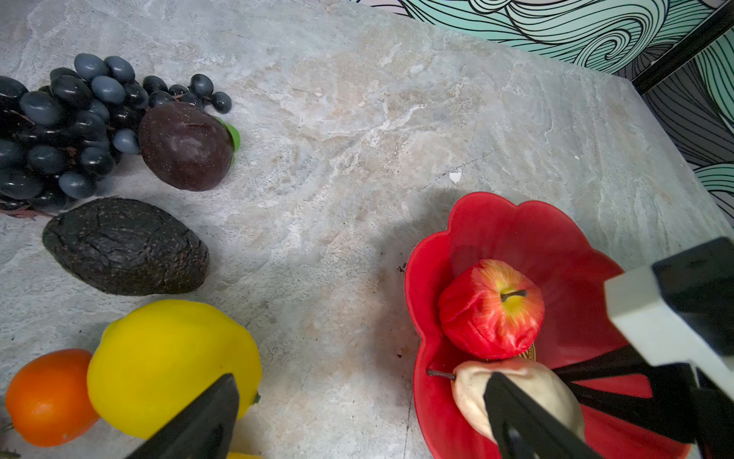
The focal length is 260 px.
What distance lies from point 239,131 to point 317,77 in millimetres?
126

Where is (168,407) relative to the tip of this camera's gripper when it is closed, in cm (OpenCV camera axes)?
(-9.2, 2.6, 3.0)

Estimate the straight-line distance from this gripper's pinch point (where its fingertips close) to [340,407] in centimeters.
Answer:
11.7

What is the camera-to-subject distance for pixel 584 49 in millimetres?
551

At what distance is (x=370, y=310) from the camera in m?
0.223

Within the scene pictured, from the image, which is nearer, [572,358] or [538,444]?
[538,444]

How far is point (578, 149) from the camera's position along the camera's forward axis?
0.418 metres

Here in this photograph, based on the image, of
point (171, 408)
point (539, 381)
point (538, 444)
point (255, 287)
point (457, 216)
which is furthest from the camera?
point (457, 216)

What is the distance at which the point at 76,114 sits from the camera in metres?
0.169

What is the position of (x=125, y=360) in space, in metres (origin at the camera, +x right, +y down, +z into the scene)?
(-0.114, 0.056, 0.124)

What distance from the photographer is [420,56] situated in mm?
402

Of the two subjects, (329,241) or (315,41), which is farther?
(315,41)

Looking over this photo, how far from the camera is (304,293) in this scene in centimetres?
21.4

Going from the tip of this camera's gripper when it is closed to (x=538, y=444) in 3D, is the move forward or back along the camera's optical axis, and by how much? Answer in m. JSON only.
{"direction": "back", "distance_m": 0.027}

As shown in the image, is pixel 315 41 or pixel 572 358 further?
pixel 315 41

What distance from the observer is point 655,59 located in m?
0.584

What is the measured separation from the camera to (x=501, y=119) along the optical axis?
15.44 inches

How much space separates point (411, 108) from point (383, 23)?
0.174 metres

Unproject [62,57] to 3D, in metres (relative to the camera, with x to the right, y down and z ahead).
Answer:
(-0.279, -0.157, 0.240)

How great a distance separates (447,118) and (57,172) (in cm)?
39.0

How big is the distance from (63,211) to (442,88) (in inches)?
17.13

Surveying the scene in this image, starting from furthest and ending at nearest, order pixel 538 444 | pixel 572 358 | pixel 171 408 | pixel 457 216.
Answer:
pixel 572 358
pixel 457 216
pixel 171 408
pixel 538 444

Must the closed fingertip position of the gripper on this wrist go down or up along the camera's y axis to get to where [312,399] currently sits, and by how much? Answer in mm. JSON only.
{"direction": "down", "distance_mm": 60}

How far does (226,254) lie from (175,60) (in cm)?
21.8

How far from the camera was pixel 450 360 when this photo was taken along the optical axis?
8.24 inches

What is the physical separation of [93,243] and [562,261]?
1.235 feet

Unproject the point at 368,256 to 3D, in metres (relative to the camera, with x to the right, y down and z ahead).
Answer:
(0.006, 0.018, 0.243)
